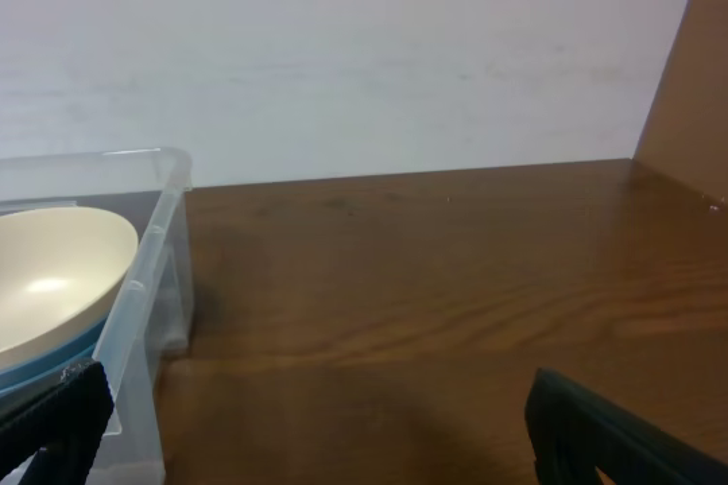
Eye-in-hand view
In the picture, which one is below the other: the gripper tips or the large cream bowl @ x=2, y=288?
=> the gripper tips
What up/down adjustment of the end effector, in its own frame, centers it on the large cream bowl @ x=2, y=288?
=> down: 3.7 in
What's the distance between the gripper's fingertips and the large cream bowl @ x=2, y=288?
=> 12.6 in
